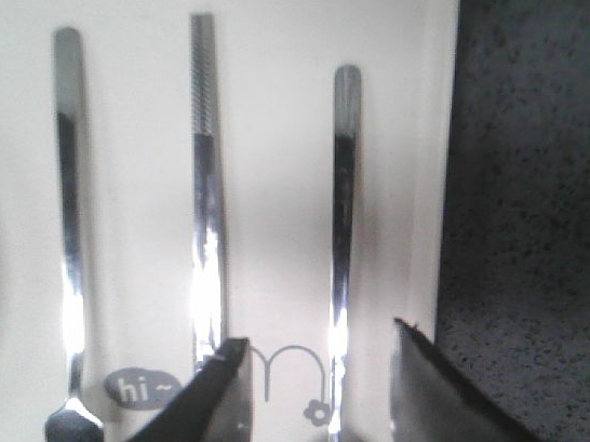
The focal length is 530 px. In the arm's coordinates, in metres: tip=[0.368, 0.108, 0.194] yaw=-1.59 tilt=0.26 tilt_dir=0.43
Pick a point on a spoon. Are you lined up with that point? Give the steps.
Spoon: at (342, 254)
Where the gripper would land: (351, 284)
Gap right in the image ≈ -0.003 m
Gap up in the image ≈ 0.012 m
Image right, in the arm's axes = (cos(yaw), sin(yaw)) = (cos(-1.59), sin(-1.59)) = (-0.019, -1.000)
Image up, in the arm's axes = (-sin(yaw), cos(yaw)) = (1.000, -0.019)
Move = gap right × image right + gap up × image up = -0.003 × (-0.019, -1.000) + 0.012 × (1.000, -0.019) = (0.012, 0.003) m
Goal = tip + move = (0.368, 0.108) + (0.012, 0.003) = (0.380, 0.111) m
Distance to move = √(0.012² + 0.003²) = 0.012 m
Lined up (within 0.02 m)? 0.012 < 0.02, so yes
